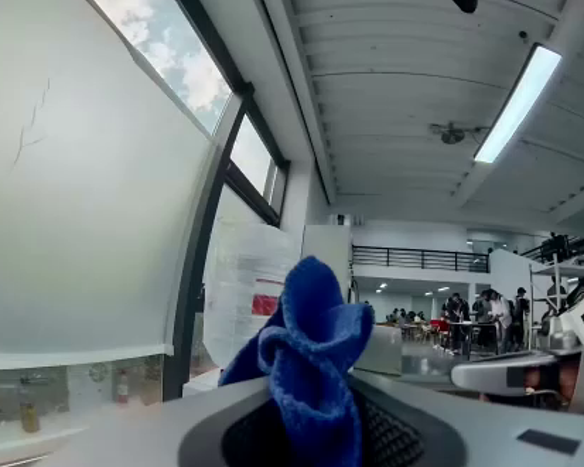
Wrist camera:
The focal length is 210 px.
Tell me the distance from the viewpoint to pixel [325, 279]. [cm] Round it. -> 12 centimetres
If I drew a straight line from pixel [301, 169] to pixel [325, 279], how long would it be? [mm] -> 2264 millimetres
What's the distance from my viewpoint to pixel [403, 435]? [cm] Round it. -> 5 centimetres
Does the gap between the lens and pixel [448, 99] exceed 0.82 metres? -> yes
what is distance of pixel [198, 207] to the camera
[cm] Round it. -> 115 centimetres
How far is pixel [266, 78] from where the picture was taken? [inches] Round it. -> 57 inches
